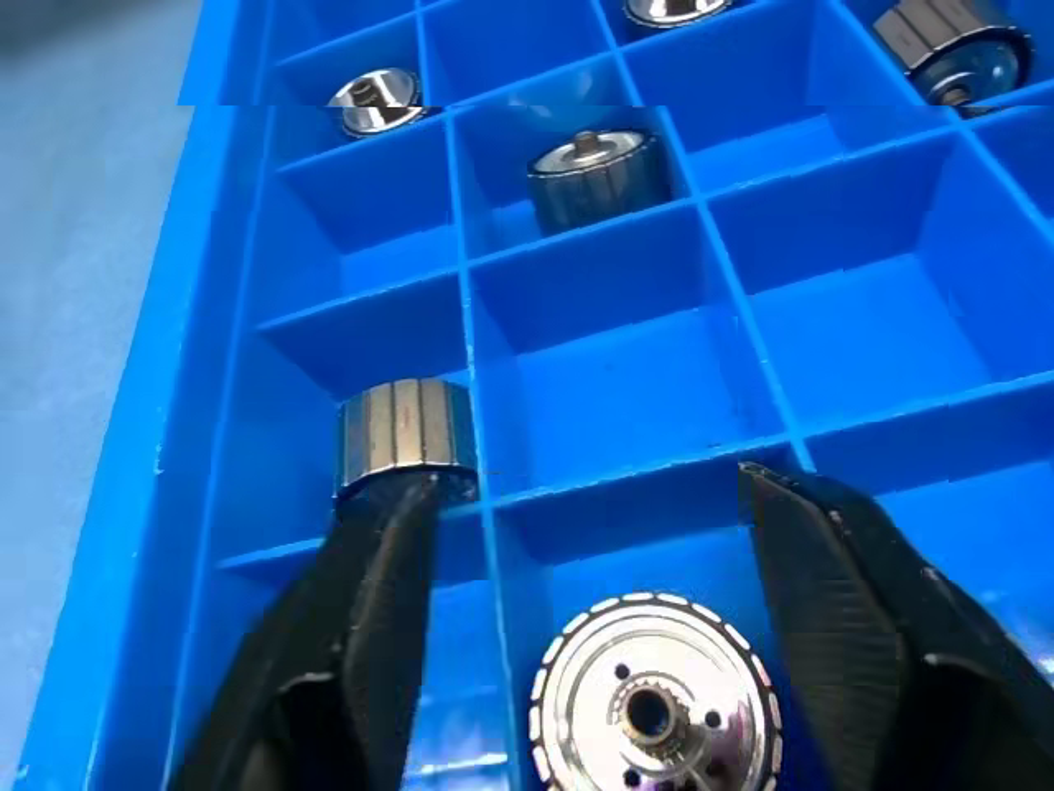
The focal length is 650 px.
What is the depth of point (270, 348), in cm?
15.5
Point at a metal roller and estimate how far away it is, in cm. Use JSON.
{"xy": [652, 699], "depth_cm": 10.5}
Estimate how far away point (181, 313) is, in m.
0.133
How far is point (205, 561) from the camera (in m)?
0.116
